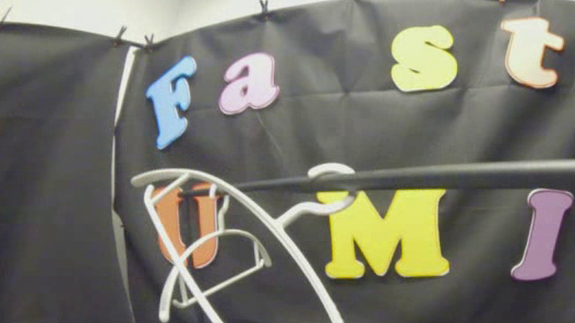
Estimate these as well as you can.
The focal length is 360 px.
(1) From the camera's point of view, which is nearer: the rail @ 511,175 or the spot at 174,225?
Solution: The rail @ 511,175
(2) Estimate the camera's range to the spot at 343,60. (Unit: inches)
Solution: About 40.3 in
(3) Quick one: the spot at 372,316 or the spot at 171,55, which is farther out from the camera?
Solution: The spot at 171,55
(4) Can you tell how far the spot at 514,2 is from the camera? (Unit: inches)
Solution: About 33.1 in
